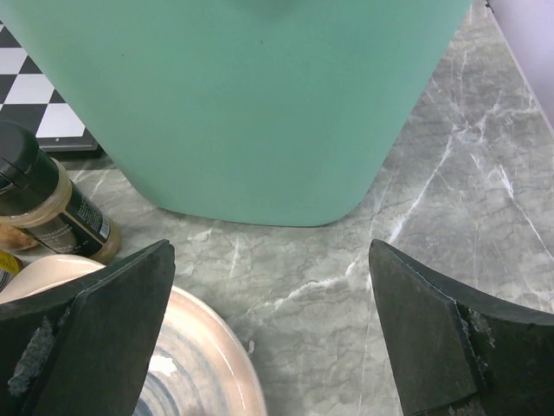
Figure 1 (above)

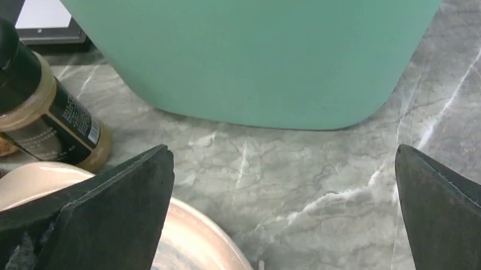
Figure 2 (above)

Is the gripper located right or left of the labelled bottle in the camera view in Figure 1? Right.
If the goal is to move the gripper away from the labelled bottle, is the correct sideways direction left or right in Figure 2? Right.
